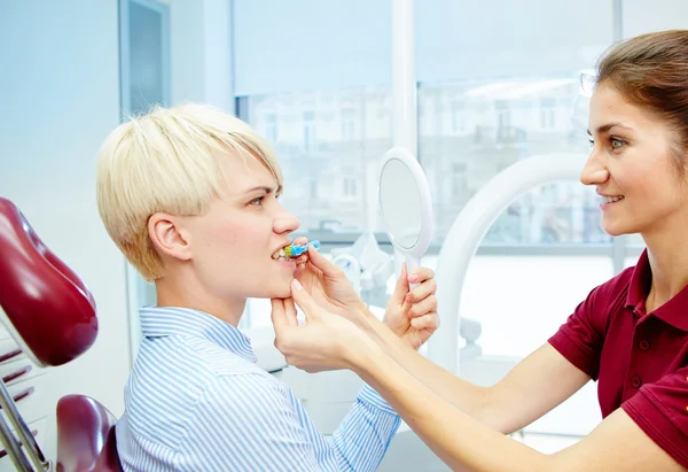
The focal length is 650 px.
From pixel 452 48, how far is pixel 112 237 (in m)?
2.87

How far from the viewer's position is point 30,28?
2.38 m

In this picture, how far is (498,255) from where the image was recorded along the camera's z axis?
14.0 feet

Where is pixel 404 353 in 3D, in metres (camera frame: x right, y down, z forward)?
(0.12, 0.23, 1.27)

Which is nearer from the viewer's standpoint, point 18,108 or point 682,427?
point 682,427

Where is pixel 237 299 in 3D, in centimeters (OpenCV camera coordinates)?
(-17, 10, 105)

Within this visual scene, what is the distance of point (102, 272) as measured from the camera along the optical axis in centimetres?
274

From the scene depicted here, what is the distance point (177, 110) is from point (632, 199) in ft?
2.37

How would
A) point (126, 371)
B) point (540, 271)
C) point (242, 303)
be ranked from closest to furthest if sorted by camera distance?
point (242, 303) → point (126, 371) → point (540, 271)

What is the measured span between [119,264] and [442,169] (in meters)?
2.27

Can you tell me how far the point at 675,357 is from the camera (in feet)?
3.21

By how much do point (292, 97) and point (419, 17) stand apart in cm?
103

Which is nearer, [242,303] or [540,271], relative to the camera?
[242,303]

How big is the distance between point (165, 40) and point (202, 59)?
231 mm

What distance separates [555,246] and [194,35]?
2.71 metres

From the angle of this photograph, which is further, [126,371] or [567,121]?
[567,121]

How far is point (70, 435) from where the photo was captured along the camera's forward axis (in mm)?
959

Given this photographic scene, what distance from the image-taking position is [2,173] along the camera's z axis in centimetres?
226

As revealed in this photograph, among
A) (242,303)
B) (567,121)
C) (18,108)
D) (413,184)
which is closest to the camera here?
(242,303)

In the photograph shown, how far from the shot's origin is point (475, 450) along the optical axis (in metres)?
0.89

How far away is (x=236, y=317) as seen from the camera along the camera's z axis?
107 centimetres

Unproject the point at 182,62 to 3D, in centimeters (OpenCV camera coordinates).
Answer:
(-86, -92, 347)

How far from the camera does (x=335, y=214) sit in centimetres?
417
